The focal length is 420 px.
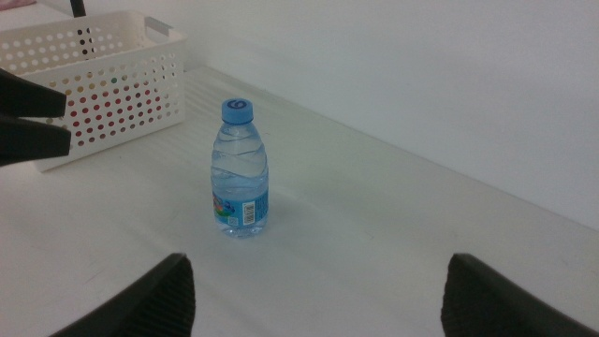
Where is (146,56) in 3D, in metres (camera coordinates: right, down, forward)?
(-0.217, -0.159, 0.604)

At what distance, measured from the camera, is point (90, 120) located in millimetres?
587

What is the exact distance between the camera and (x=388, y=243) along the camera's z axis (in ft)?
1.707

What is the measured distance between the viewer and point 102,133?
24.08 inches

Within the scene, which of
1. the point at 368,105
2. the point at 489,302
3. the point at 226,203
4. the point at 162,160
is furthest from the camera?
the point at 368,105

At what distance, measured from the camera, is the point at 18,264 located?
0.454 meters

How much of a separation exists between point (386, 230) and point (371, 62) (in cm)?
27.9

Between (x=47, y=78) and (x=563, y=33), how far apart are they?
0.612 meters

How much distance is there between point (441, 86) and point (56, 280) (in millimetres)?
542

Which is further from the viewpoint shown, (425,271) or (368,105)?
(368,105)

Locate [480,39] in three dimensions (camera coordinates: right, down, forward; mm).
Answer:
(236, -167, 554)

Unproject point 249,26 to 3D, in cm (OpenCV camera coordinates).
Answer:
(-9.5, -26.9, 80.5)

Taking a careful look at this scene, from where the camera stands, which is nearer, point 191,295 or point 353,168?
point 191,295

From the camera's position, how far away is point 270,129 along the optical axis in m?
0.732

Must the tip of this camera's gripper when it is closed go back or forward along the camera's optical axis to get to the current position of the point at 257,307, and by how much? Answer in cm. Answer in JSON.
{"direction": "forward", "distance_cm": 31.3}

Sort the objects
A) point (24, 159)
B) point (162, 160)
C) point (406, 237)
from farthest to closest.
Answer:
point (162, 160), point (406, 237), point (24, 159)

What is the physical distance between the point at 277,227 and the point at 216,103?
354 millimetres

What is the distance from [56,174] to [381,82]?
1.625 ft

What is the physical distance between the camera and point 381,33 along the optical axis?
638 millimetres

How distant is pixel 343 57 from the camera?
0.699 m

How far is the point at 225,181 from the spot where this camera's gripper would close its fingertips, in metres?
0.342

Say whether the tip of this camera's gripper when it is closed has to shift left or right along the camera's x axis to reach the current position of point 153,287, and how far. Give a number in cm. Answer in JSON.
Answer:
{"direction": "left", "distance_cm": 3.8}

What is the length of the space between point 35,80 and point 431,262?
514 mm

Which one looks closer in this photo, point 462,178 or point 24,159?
point 24,159

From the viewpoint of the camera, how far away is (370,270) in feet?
1.582

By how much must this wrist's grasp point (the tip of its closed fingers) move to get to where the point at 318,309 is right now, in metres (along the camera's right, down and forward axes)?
(0.013, 0.113, 0.316)

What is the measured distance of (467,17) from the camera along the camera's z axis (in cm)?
55.3
